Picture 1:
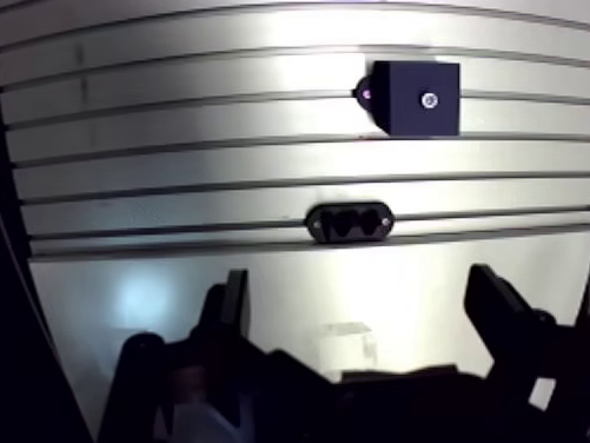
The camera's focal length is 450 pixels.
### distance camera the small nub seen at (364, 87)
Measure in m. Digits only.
0.473

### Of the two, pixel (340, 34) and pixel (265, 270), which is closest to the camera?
pixel (340, 34)

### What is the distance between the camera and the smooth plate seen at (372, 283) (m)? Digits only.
0.559

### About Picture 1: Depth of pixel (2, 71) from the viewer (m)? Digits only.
0.447

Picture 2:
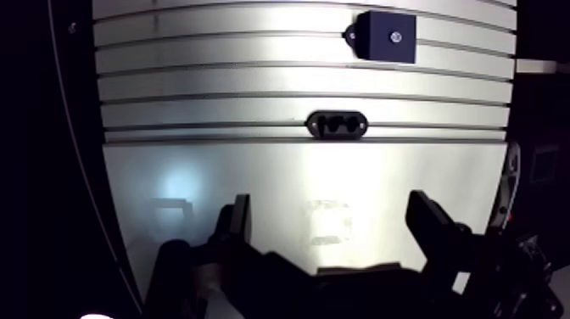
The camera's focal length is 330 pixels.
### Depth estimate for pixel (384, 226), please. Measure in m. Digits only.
0.604

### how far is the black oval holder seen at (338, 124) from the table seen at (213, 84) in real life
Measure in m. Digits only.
0.216

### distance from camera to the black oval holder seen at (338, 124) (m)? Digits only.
0.527

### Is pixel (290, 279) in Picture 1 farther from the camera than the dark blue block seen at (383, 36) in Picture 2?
yes

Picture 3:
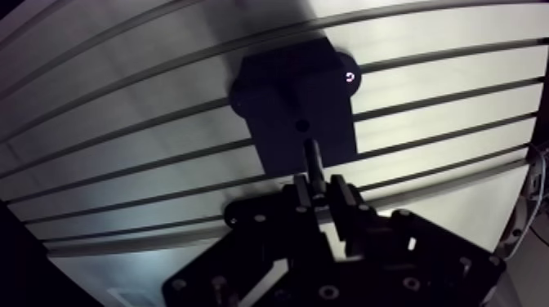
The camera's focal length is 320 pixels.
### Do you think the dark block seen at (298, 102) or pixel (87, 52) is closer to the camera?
dark block seen at (298, 102)

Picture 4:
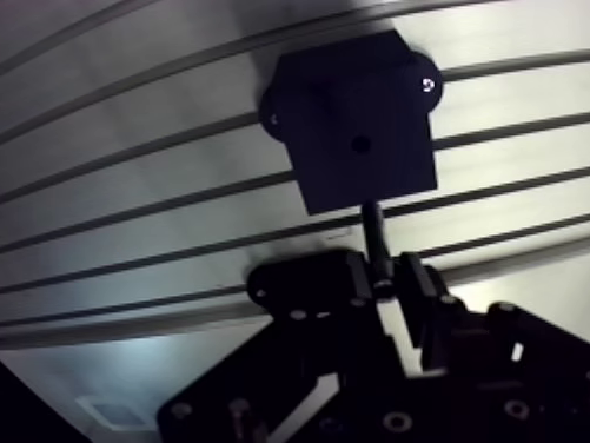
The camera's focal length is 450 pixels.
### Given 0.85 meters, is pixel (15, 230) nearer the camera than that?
yes

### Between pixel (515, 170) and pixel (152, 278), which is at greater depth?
pixel (152, 278)

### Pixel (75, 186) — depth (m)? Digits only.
0.328

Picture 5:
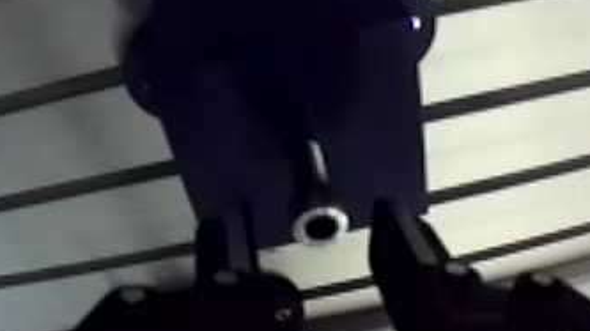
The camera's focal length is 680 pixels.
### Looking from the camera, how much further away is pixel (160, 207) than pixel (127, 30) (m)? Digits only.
0.058

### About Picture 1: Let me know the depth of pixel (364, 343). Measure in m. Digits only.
0.587

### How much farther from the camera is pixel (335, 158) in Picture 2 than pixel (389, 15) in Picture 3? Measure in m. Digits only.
0.322

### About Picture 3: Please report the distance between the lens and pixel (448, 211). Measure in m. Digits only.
0.366

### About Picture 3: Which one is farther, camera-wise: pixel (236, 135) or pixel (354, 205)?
pixel (236, 135)

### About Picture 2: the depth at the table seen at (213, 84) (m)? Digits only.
0.518

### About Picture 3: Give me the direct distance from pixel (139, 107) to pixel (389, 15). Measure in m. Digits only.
0.245

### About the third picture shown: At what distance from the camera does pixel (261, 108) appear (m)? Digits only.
0.210

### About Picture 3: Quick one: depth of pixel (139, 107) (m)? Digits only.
0.286

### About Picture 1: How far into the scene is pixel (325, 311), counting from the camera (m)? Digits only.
0.570

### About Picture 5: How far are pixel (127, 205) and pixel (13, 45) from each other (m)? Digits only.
0.093

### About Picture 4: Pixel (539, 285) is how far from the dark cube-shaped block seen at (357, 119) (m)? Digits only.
0.268

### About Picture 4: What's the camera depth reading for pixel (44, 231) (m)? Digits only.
0.357

